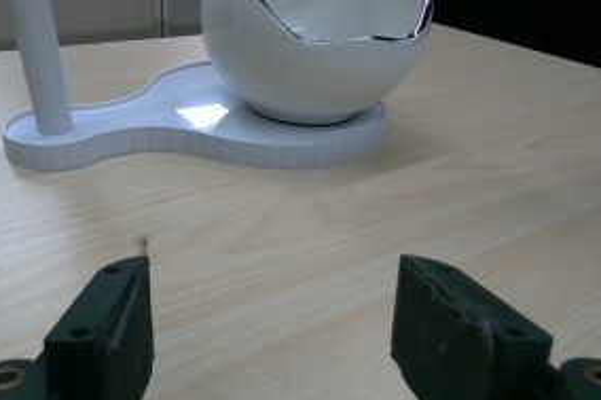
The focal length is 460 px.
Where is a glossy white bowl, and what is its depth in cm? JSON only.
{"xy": [312, 58], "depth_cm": 23.1}
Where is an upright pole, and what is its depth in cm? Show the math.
Pixel: (41, 64)
Edges: (24, 70), (61, 63)
Size in the image = sqrt((61 - 24)^2 + (70 - 63)^2) = 38 px
Actual size: about 2.0 cm
Distance from the camera = focal length * actual size / size in the image = 460 * 2.0 / 38 = 24.2 cm
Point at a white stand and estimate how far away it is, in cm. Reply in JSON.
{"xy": [138, 132], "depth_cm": 27.0}
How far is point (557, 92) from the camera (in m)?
0.424
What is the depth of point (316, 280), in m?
0.194
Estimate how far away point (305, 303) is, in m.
0.183
